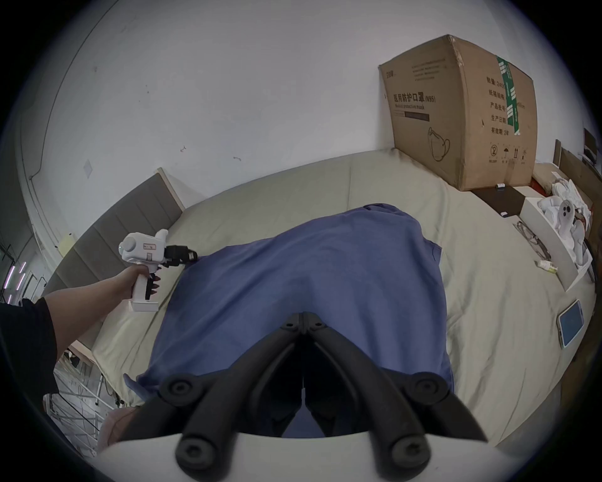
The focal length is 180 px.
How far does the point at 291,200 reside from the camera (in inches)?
24.90

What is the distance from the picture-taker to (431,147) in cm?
50.1

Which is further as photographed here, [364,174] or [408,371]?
[364,174]

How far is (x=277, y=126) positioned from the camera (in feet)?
2.764

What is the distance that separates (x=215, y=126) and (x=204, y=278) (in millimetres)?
907

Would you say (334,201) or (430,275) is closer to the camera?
(430,275)

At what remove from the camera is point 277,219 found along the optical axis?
0.554 metres

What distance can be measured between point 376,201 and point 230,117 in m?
0.908

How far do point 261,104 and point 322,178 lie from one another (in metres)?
0.564

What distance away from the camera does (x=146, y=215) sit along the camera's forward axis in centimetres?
81.9

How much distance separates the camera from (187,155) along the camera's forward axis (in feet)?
3.039

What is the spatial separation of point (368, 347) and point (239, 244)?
0.424 meters

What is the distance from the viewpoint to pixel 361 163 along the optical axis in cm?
75.0

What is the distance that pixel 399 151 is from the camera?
2.552 feet

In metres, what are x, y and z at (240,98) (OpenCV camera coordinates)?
(-0.327, -0.779, 0.727)

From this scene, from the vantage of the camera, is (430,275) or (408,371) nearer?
(408,371)

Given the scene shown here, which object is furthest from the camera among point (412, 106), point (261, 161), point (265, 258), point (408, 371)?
point (261, 161)

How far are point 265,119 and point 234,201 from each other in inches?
19.06

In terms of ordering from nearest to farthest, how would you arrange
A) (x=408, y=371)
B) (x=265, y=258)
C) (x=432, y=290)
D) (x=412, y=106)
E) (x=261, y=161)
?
(x=408, y=371) < (x=432, y=290) < (x=265, y=258) < (x=412, y=106) < (x=261, y=161)

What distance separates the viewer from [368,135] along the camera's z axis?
84.1 centimetres

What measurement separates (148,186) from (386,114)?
1.510 meters

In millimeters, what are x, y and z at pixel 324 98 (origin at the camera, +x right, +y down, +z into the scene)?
(124, -745, 729)

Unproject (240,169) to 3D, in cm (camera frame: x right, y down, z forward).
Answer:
(-37.5, -44.2, 100.6)
